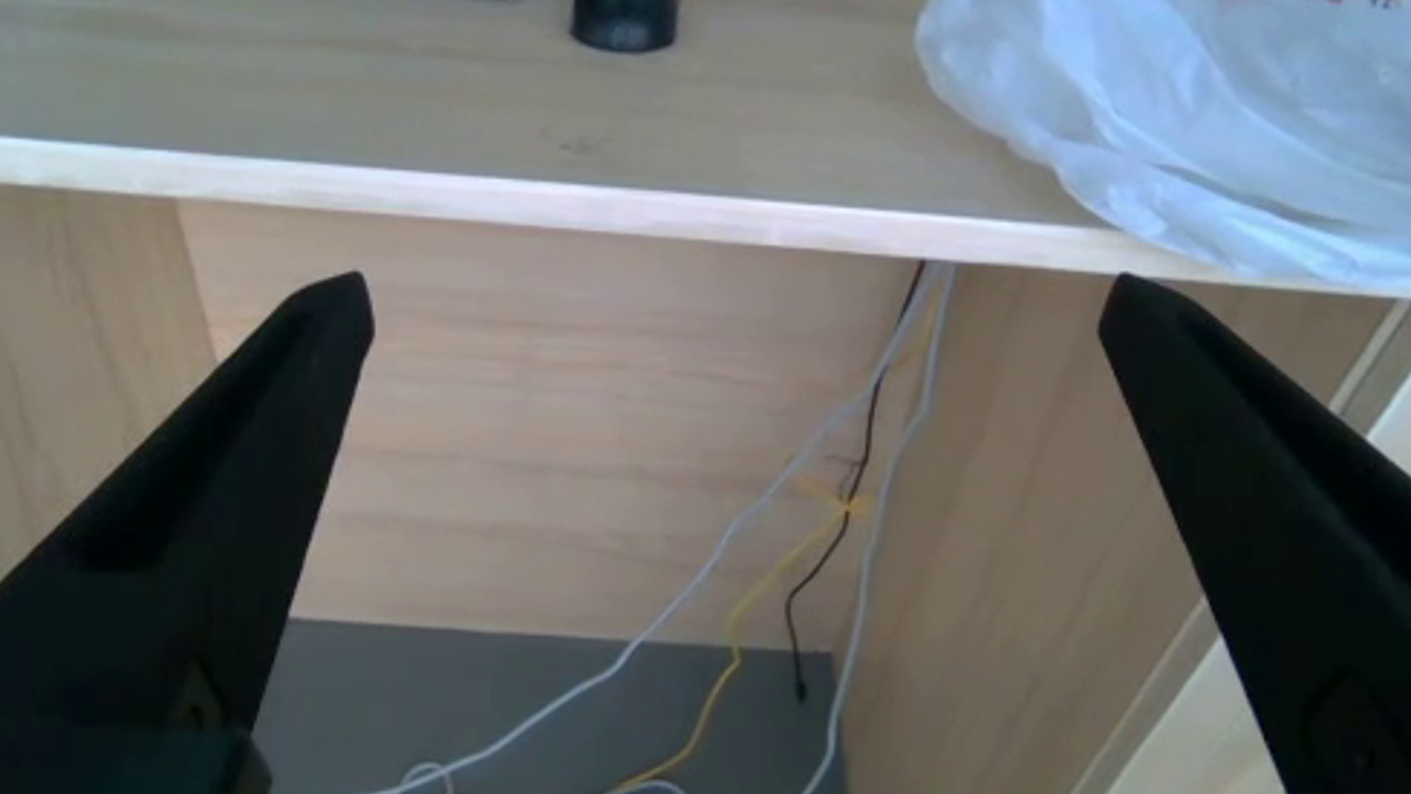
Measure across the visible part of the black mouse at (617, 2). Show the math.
True span ≈ 4.8 cm
Endpoints: (575, 2), (676, 2)
Apparent span = 676 - 575 = 101 px
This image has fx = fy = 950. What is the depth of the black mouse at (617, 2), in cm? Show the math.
Depth = focal length × true span / apparent span = 950 × 4.8 / 101 = 45.1 cm
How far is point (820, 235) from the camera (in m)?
0.358
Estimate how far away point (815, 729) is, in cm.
113.1
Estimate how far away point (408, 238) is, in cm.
89.3
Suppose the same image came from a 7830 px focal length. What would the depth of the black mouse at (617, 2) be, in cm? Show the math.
Depth = focal length × true span / apparent span = 7830 × 4.8 / 101 = 372.1 cm
